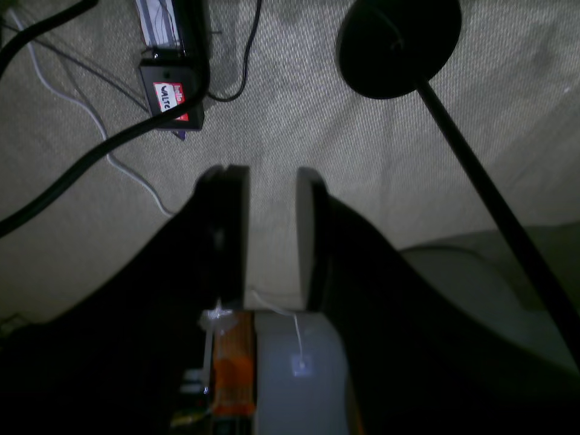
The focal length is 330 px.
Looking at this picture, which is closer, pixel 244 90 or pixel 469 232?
pixel 244 90

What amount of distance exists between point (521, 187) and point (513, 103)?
302mm

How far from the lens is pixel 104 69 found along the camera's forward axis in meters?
0.635

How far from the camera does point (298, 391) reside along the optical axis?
140.2 cm

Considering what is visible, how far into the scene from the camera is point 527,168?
0.902 meters

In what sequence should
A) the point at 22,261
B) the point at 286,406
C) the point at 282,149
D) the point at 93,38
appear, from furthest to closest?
the point at 286,406 > the point at 22,261 > the point at 282,149 > the point at 93,38

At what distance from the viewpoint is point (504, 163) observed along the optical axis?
2.889ft

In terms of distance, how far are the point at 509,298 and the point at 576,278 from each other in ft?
1.601

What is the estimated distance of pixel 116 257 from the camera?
1085 mm

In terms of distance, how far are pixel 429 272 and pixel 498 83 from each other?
613 millimetres

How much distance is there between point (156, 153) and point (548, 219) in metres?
1.169

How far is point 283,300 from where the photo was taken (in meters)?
1.402

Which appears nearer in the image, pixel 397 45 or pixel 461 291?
pixel 397 45

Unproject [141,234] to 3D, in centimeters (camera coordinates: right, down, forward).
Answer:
(-46.3, 5.2, 100.3)

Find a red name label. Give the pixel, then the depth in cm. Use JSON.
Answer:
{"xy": [170, 99], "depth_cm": 60.8}

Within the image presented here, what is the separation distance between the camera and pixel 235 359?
4.808 ft

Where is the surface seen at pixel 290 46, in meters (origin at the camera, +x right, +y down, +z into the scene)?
(0.000, -0.322, 0.625)

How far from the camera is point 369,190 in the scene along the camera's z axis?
933 millimetres
